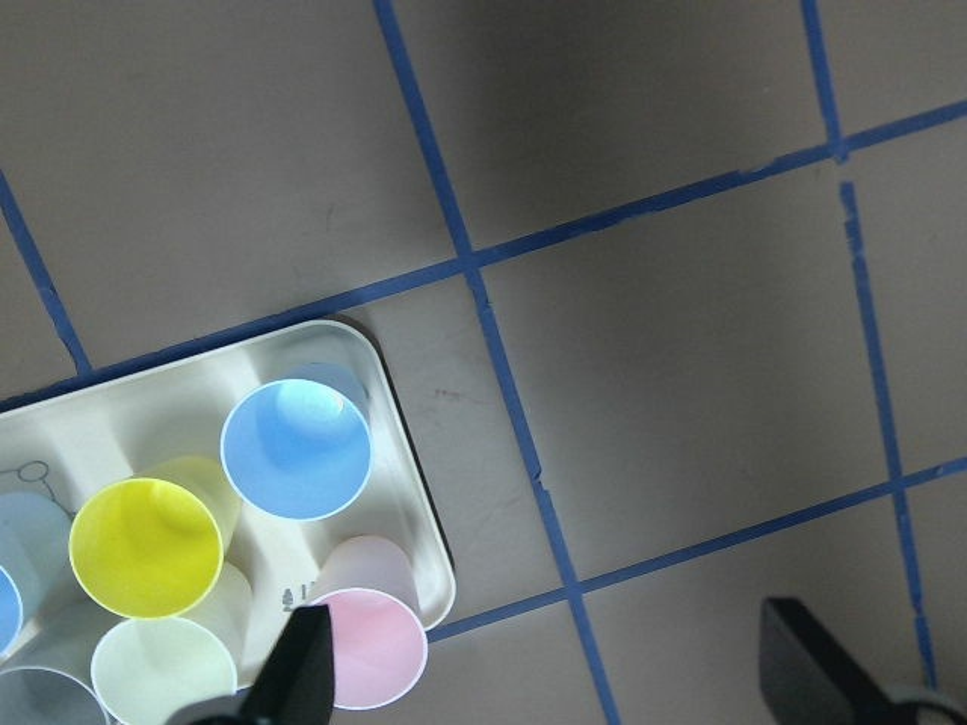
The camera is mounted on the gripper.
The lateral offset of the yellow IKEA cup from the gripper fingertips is 213 millimetres left.
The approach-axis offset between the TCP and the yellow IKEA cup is 248 millimetres.
